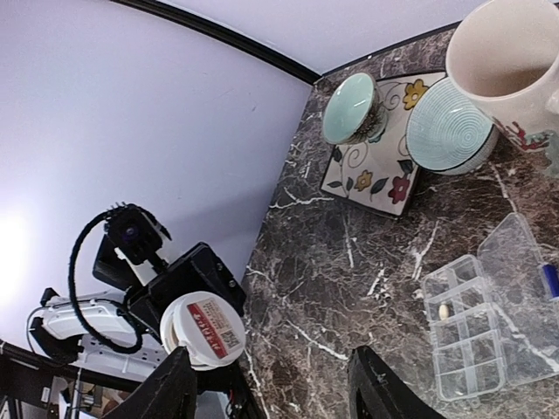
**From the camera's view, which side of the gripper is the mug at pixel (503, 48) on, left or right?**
right

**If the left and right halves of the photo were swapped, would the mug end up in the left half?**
yes

